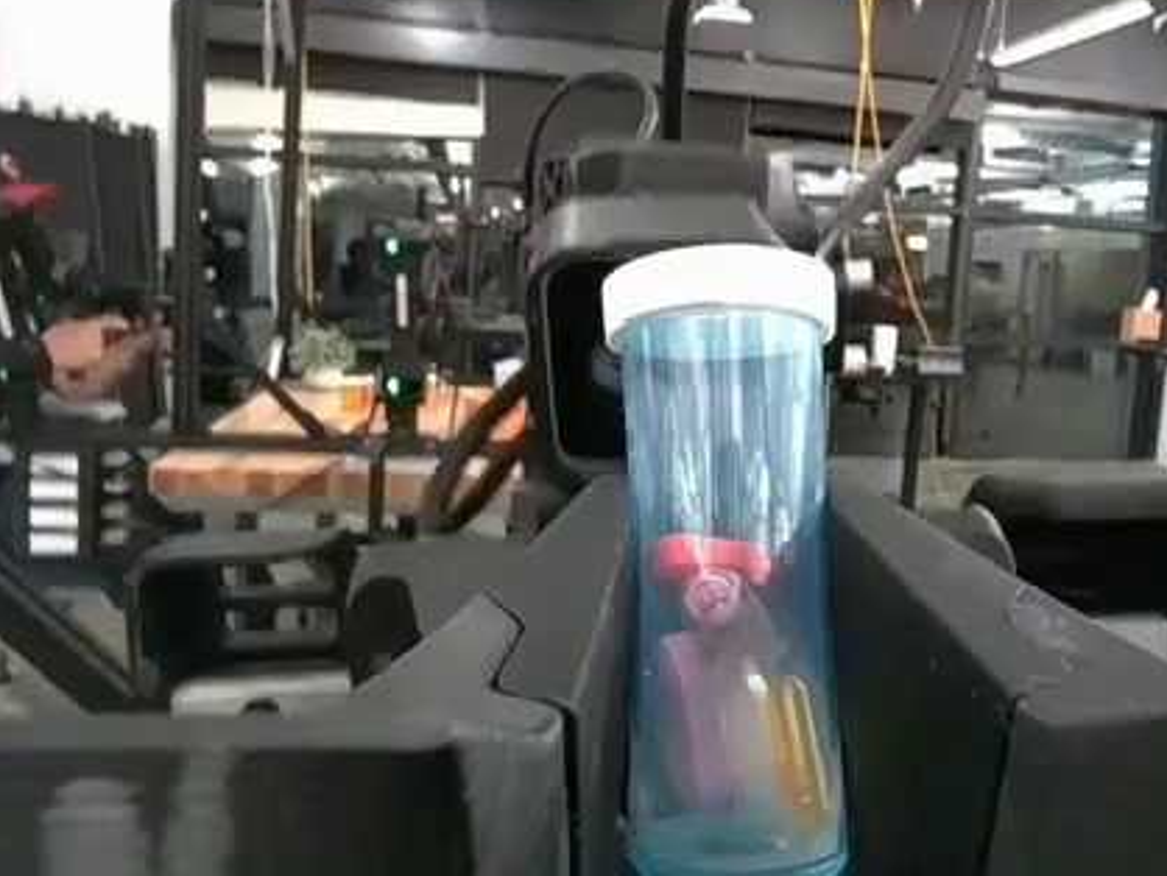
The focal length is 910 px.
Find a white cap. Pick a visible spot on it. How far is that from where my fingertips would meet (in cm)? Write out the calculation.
Where the fingertips would meet: at (740, 523), depth ~ 10.9 cm
White cap: at (766, 277), depth ~ 9.1 cm
Forward = object depth - fingertip depth = 9.1 - 10.9 = -1.8 cm
Right of the fingertips ~ 0.1 cm
Down from the fingertips ~ -2.8 cm
Distance = sqrt(forward**2 + right**2 + down**2) = sqrt((-1.8)**2 + 0.1**2 + (-2.8)**2) = 3.3 cm
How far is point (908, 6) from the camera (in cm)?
457.7
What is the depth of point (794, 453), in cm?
9.2
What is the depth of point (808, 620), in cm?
8.9
